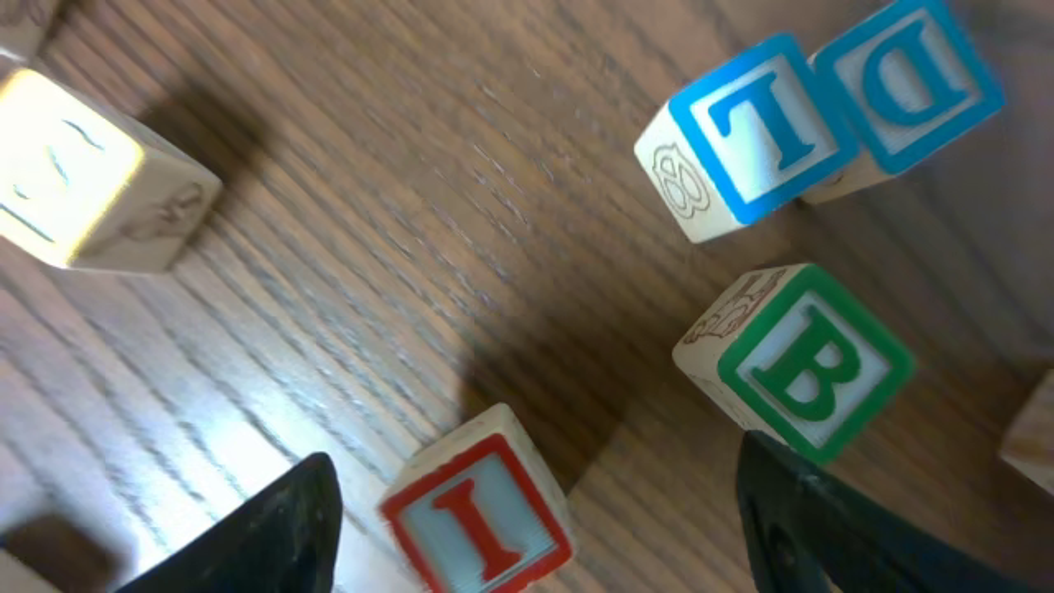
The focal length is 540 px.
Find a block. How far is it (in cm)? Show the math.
Pixel: (796, 361)
Opposite edges: (726, 291), (862, 427)
Apparent span = sqrt((862 - 726)^2 + (427 - 291)^2) = 192 px
Real span: about 4.0 cm
Depth = focal length * real span / apparent span = 540 * 4.0 / 192 = 11.2 cm
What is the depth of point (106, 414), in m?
0.133
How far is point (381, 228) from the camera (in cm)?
13.5
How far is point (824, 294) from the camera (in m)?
0.105
